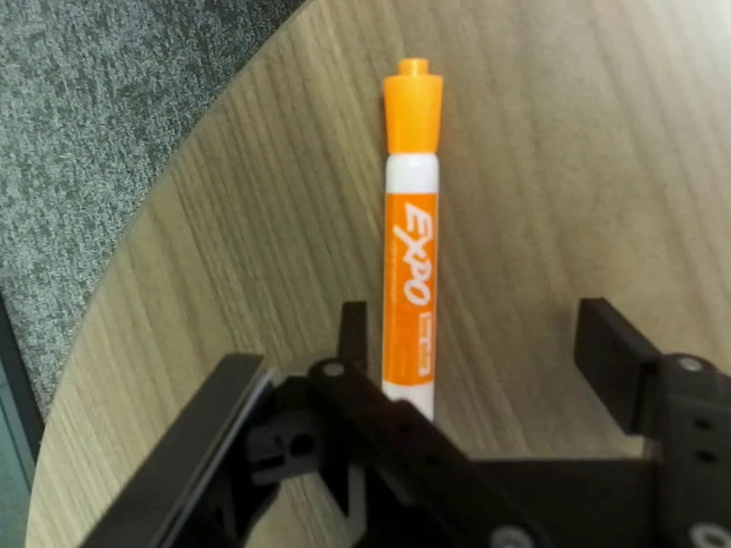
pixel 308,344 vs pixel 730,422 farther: pixel 308,344
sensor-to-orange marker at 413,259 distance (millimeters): 185
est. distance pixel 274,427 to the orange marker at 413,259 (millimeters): 88
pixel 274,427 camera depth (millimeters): 113
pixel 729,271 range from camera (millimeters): 160
